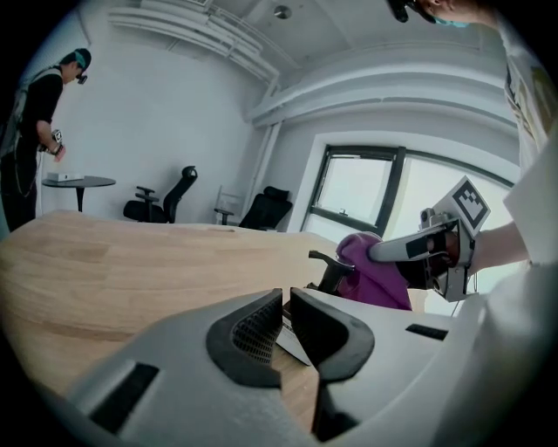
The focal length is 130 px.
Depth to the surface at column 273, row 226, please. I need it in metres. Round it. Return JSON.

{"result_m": 1.5}

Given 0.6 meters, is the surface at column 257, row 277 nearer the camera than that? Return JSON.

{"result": true}

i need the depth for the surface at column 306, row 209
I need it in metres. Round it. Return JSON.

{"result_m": 1.7}

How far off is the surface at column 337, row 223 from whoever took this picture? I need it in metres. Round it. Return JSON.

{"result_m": 1.5}

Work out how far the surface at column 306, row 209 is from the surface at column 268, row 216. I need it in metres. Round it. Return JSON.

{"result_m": 0.5}

